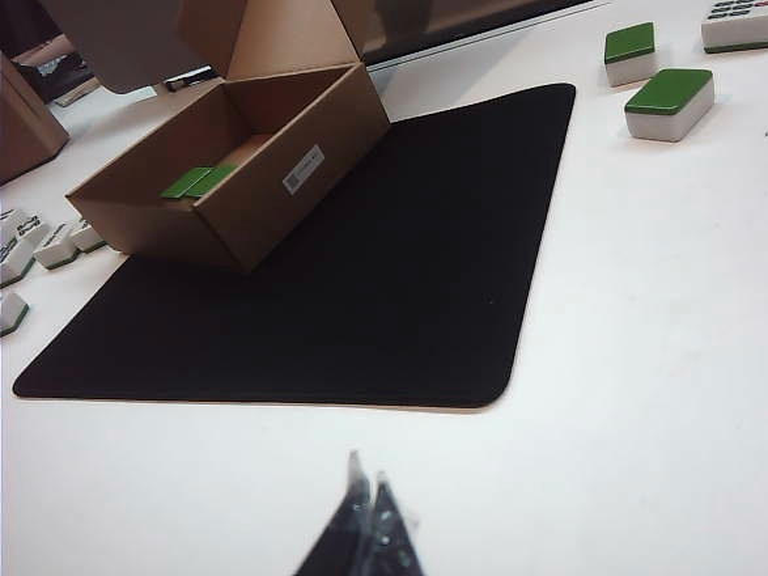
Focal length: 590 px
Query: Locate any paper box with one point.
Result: (249, 165)
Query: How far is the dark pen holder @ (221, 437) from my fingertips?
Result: This photo doesn't show any dark pen holder.
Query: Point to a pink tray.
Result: I don't see any pink tray in this image.
